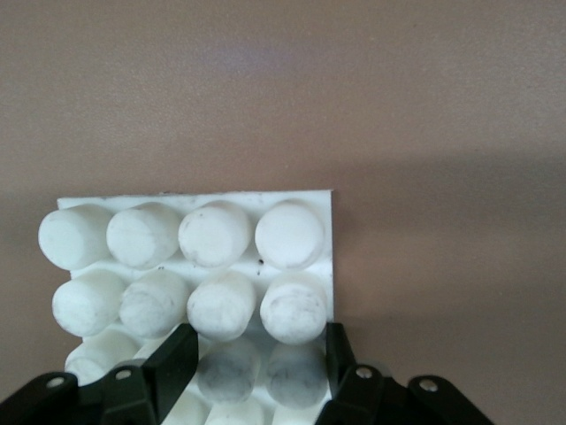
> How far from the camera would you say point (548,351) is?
149 mm
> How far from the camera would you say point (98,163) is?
157 mm
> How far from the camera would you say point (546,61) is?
125 mm
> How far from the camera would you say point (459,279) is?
147 mm
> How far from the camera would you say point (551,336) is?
147 mm
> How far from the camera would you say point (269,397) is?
161 mm
